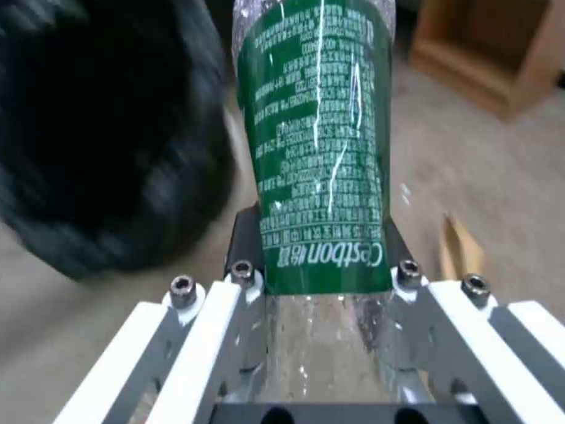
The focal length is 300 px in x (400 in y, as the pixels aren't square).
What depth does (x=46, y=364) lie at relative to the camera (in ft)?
1.487

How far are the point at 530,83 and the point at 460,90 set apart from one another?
203 millimetres

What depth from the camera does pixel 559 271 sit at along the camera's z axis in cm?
59.8

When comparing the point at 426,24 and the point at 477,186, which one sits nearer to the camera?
the point at 477,186

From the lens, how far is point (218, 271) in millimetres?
541

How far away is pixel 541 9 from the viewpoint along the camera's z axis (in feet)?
3.257

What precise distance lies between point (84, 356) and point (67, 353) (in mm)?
29

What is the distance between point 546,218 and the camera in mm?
687

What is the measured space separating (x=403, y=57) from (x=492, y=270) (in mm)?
838

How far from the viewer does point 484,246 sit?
62.9 cm

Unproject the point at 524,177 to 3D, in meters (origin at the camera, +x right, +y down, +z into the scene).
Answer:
(0.633, -0.067, 0.773)

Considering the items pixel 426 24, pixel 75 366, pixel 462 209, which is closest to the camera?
pixel 75 366

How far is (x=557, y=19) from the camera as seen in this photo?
903 mm

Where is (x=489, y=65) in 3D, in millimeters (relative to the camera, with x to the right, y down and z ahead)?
(716, -381, 1021)

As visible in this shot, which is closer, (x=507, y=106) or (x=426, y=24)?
(x=507, y=106)

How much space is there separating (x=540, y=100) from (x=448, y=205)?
676mm

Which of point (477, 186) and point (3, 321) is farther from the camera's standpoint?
point (477, 186)

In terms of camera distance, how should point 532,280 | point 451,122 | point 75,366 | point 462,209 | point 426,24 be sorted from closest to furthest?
point 75,366, point 532,280, point 462,209, point 451,122, point 426,24

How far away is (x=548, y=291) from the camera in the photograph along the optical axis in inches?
22.32

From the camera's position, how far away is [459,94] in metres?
1.035

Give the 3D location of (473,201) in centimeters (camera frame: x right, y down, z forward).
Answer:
(45.9, -1.9, 71.3)

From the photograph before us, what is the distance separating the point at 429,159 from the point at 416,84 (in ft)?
1.196

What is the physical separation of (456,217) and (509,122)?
0.471 m
